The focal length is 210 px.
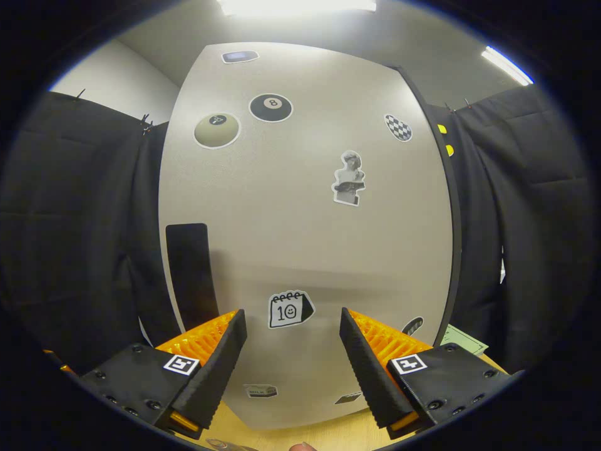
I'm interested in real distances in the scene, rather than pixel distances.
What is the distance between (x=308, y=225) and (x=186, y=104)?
7.23 inches

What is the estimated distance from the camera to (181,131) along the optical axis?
14.0 cm

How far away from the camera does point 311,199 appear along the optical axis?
167 millimetres

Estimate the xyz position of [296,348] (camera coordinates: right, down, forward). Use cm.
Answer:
(-0.3, 13.2, 15.7)

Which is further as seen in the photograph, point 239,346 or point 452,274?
point 452,274

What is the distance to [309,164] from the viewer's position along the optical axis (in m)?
0.169

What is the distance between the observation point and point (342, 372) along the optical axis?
0.168m

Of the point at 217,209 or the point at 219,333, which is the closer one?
the point at 219,333

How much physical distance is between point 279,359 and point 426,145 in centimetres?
33.6

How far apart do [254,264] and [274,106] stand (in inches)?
6.61

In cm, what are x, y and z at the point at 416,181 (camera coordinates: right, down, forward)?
(13.6, -5.9, 20.1)

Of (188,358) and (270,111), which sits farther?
(270,111)

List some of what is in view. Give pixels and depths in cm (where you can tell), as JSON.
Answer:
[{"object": "sticker-covered door", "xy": [303, 219], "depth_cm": 16.5}, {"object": "handle", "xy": [191, 275], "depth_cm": 13.9}, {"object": "green sheet", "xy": [464, 341]}]

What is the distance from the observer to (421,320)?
0.657ft

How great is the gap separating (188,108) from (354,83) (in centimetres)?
20.3

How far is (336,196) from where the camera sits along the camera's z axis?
0.173 metres

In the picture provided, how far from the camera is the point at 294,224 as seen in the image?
163 mm

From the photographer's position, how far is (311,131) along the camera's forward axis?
0.561 ft
